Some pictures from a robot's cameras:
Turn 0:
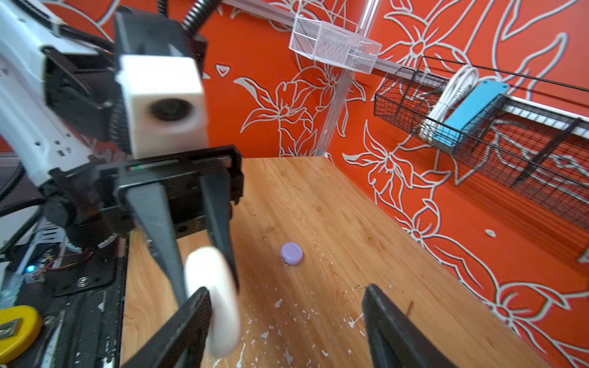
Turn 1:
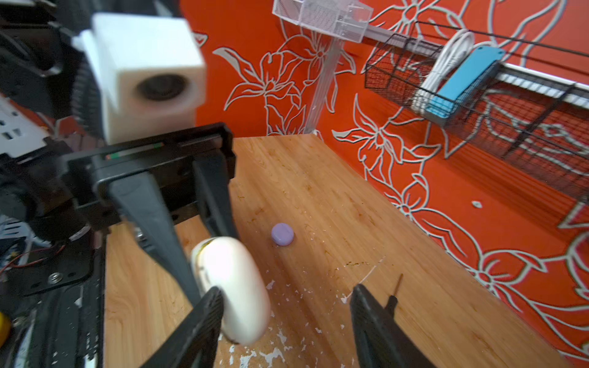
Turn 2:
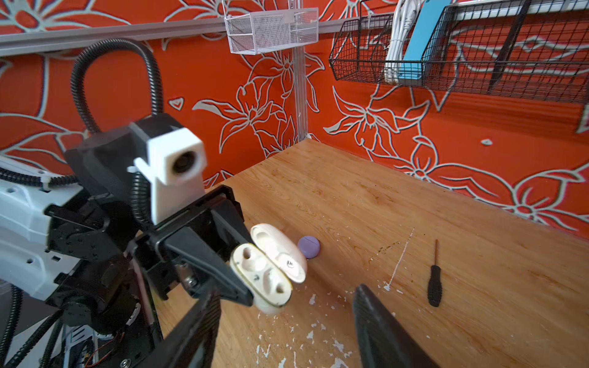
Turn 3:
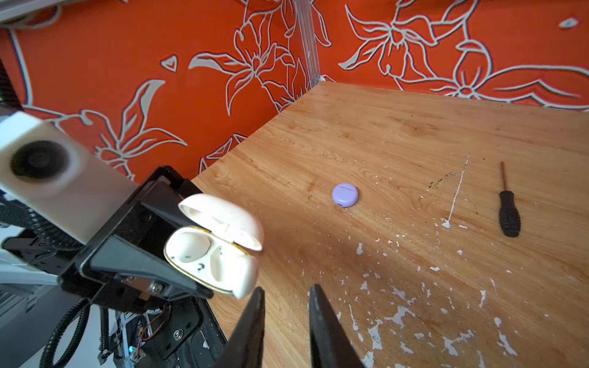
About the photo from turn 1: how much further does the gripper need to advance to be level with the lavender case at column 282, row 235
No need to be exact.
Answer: 11 inches
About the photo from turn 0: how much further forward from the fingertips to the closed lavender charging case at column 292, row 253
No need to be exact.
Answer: 11 inches
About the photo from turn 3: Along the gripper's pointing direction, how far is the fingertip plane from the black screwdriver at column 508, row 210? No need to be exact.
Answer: 7 inches
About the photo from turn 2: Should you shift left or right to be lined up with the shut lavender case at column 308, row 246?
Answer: right
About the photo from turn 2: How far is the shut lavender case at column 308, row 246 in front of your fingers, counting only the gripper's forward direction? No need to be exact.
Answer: 11 inches
